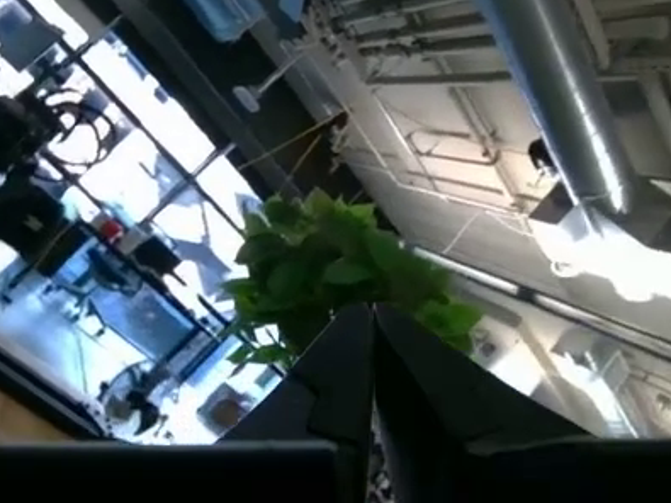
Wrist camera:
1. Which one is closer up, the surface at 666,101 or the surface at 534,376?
the surface at 666,101
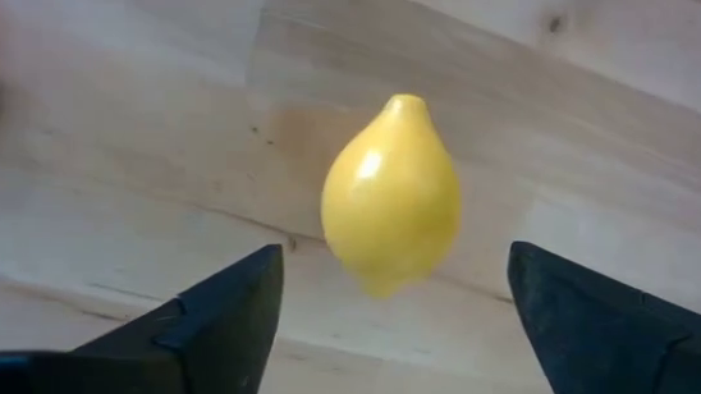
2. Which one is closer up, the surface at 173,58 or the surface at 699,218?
the surface at 173,58
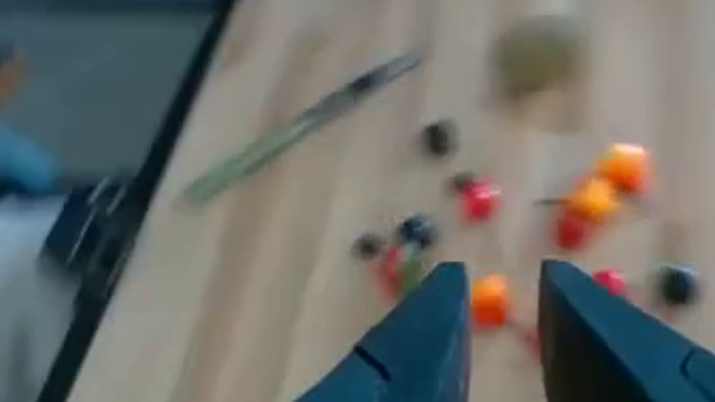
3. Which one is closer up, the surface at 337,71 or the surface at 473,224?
the surface at 473,224
